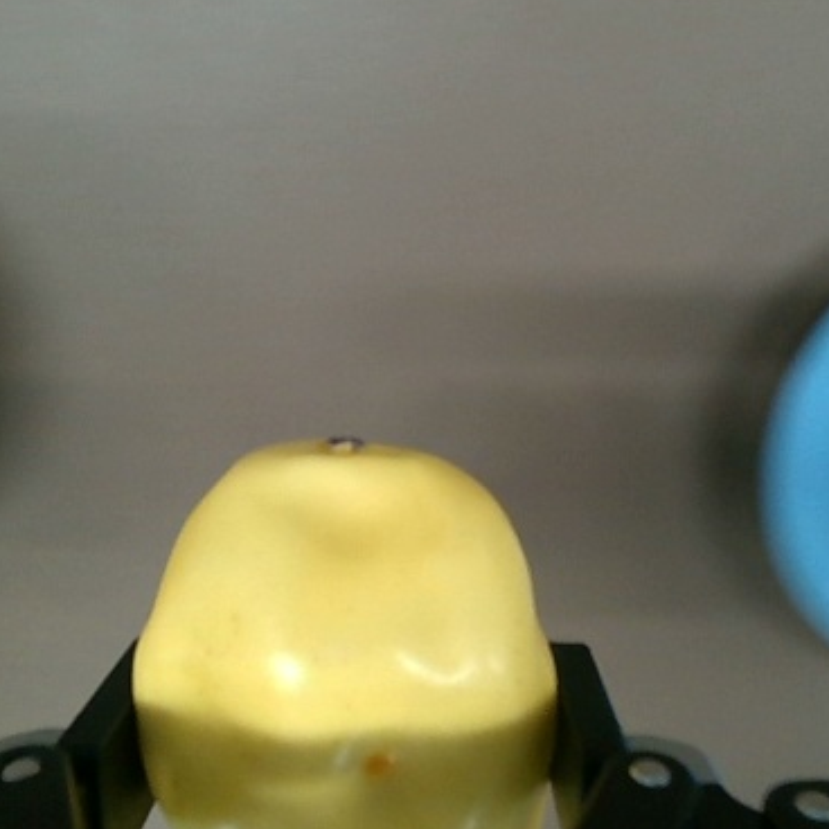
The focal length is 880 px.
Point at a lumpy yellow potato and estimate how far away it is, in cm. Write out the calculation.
Position in the image: (345, 670)
Edges: (136, 670), (553, 670)
Span in pixels = 553 - 136 = 417 px
Real span ≈ 6.5 cm
Distance from the camera = focal length × real span / span in pixels = 880 × 6.5 / 417 = 13.7 cm
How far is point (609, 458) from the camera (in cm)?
34.6
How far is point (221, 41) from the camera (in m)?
0.311
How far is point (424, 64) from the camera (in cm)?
31.1
